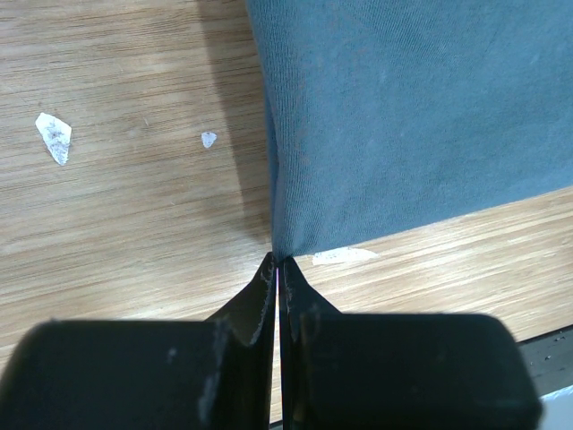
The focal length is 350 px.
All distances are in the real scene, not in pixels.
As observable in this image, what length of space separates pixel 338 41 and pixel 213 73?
42mm

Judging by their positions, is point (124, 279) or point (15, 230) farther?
point (124, 279)

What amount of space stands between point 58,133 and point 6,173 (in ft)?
0.071

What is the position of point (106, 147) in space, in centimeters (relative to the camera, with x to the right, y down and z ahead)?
(-5.9, -2.3, 11.5)

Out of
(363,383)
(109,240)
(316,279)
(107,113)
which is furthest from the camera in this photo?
(316,279)

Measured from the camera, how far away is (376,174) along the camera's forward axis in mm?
143

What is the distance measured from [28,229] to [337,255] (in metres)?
0.126

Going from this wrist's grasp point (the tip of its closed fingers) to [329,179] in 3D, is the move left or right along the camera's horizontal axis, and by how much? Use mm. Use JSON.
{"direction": "right", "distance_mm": 20}

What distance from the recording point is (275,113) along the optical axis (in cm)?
12.0

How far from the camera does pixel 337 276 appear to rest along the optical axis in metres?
0.180

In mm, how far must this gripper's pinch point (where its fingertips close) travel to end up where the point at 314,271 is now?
30

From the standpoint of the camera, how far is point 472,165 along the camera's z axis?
15.4 centimetres

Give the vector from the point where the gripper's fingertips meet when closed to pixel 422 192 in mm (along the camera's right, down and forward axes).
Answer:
(63, -29, 5)

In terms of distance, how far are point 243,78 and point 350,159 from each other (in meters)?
0.050

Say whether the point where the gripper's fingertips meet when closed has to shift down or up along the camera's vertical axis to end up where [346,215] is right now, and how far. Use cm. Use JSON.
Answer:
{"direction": "up", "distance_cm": 1.9}

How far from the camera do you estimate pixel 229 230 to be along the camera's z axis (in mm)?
146

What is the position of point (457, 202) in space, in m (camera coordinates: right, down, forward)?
(0.079, -0.007, 0.164)

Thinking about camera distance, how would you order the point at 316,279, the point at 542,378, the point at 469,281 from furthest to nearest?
the point at 542,378 > the point at 469,281 > the point at 316,279

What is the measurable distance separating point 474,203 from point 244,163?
11.3 centimetres

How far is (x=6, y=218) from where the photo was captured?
118 mm

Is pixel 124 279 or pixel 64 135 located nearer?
pixel 64 135

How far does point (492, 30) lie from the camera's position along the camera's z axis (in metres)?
0.125

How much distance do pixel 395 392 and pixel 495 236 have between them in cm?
20.0

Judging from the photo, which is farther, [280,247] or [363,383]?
[280,247]

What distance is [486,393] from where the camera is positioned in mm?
30

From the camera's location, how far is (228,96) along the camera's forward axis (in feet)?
0.381

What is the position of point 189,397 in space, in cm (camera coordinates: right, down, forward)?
(-0.8, 1.5, 2.9)
